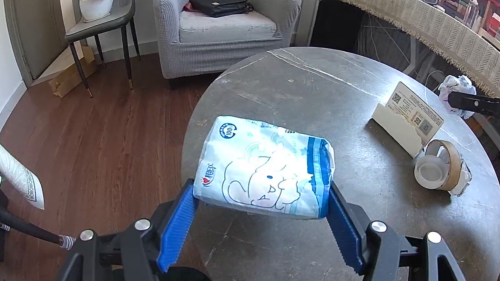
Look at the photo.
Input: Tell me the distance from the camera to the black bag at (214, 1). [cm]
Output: 100.4 centimeters
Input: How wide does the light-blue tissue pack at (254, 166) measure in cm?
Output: 7.3 centimeters
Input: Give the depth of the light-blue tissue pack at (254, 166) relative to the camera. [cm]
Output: 10.9 centimeters
